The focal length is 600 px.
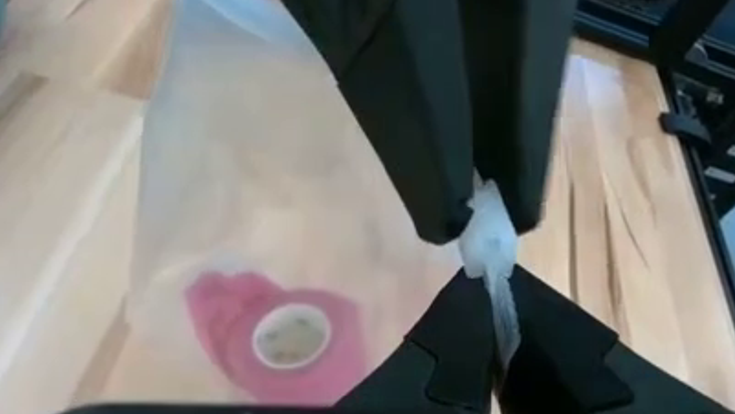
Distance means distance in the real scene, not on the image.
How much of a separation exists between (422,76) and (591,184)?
0.438m

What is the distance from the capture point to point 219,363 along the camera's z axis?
1.037 ft

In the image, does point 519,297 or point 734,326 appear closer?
point 519,297

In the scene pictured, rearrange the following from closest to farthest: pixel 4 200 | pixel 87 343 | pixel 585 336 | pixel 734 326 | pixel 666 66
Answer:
pixel 585 336
pixel 87 343
pixel 4 200
pixel 734 326
pixel 666 66

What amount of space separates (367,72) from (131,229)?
0.953 ft

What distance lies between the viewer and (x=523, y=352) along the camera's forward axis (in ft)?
0.249

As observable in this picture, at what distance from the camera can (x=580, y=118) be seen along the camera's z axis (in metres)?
0.543

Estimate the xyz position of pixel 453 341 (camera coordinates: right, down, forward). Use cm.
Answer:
(1.1, 1.7, 7.3)

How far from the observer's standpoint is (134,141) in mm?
394

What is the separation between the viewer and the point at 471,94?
107 millimetres

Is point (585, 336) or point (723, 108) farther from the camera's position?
point (723, 108)

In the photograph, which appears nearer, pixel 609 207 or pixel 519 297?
pixel 519 297

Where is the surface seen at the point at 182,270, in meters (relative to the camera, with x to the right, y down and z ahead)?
(-0.099, 0.034, 0.333)

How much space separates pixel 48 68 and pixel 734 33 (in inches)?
51.27

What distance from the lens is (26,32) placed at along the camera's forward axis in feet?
1.404

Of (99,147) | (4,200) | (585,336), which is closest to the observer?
(585,336)

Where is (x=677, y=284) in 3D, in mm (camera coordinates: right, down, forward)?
(241, 61, 443)

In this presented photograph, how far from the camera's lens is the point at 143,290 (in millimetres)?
327

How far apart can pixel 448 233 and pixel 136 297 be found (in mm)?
272

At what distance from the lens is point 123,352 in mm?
313

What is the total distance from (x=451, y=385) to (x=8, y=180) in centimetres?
36.4

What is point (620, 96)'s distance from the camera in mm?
588
